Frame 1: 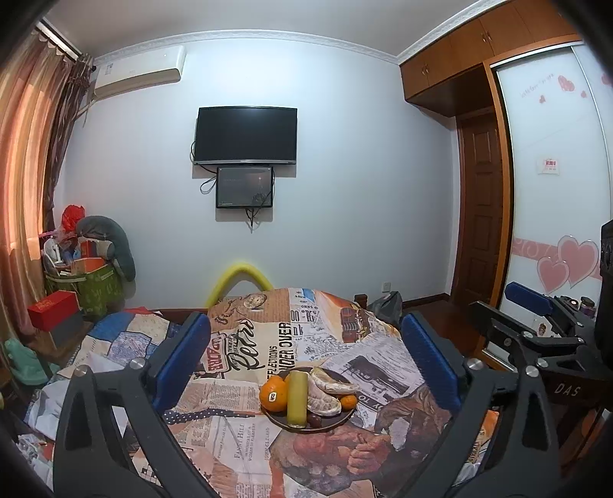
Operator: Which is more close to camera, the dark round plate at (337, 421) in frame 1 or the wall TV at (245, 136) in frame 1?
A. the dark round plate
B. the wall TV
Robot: A
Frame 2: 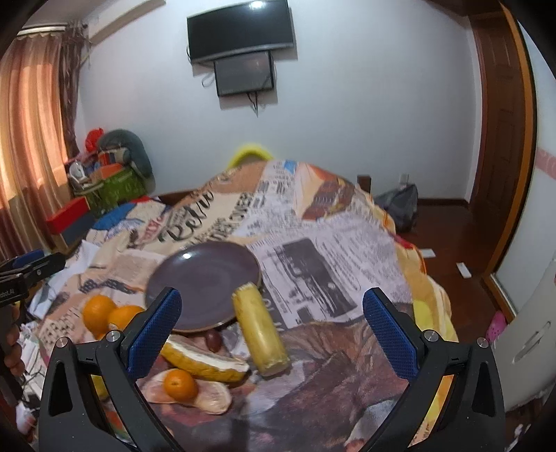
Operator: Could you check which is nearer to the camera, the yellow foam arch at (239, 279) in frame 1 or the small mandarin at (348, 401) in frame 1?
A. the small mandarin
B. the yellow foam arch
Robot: A
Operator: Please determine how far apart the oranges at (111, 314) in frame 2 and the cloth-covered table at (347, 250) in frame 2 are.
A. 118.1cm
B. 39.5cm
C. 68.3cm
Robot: B
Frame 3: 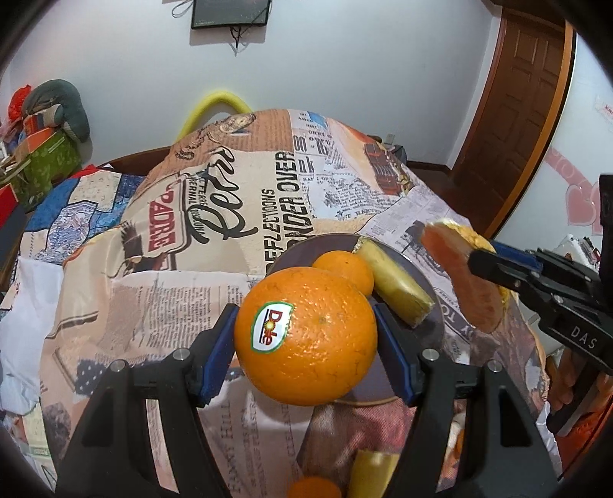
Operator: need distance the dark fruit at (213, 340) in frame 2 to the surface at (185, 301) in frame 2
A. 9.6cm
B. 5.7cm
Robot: A
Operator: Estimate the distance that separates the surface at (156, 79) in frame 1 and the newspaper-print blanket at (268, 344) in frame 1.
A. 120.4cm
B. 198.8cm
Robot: B
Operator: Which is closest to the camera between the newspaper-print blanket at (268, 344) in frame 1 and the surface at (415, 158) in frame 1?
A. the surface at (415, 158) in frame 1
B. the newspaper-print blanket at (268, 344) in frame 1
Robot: B
